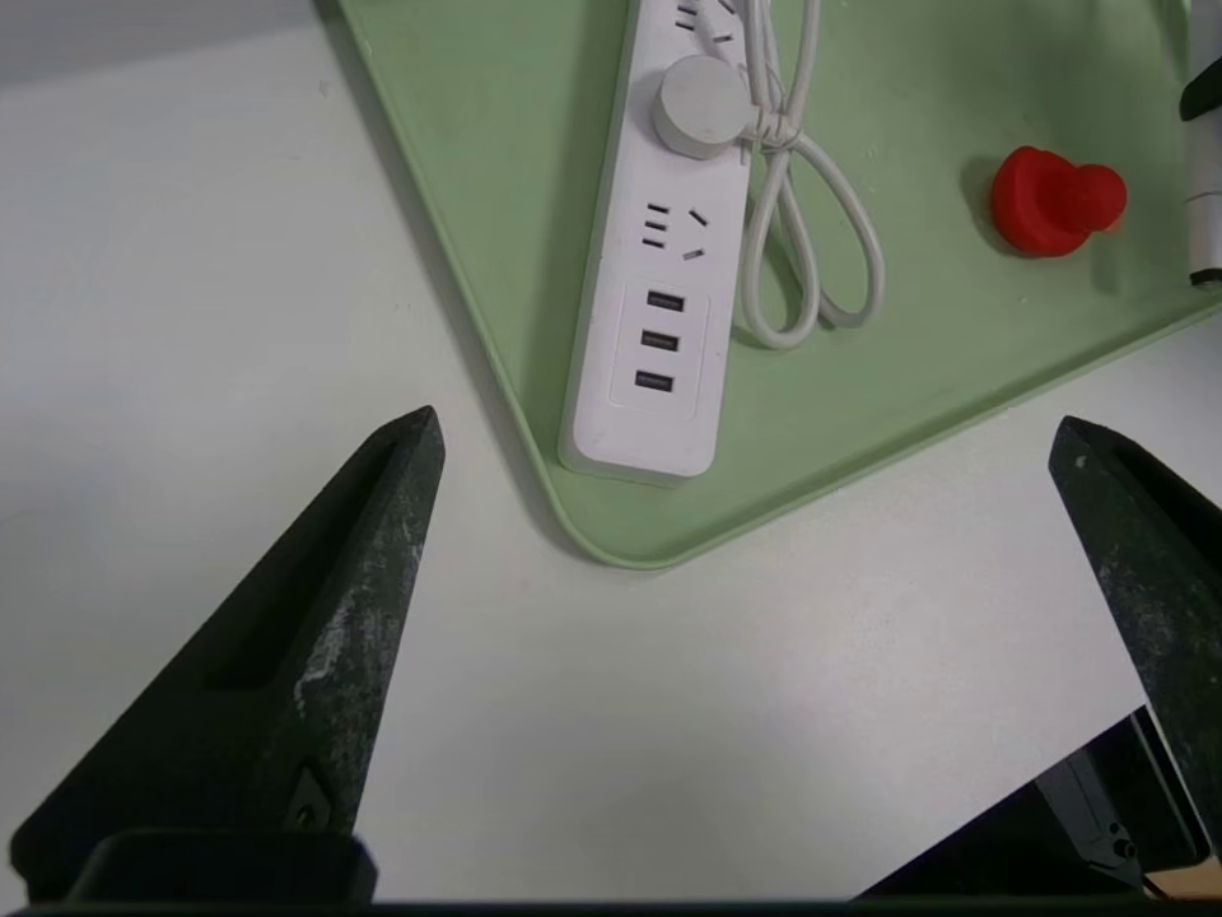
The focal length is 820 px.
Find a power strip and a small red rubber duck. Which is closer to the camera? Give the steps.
Power strip: pixel (662, 265), depth ≈ 27.6 cm
Small red rubber duck: pixel (1058, 199), depth ≈ 33.4 cm
Comparison: 27.6 < 33.4
Answer: power strip
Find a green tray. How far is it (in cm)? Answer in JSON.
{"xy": [956, 80], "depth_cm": 36.1}
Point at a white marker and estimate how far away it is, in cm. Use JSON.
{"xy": [1211, 150], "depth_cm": 34.4}
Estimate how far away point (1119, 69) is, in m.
0.39
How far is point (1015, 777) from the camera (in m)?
0.33
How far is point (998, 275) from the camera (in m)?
0.35
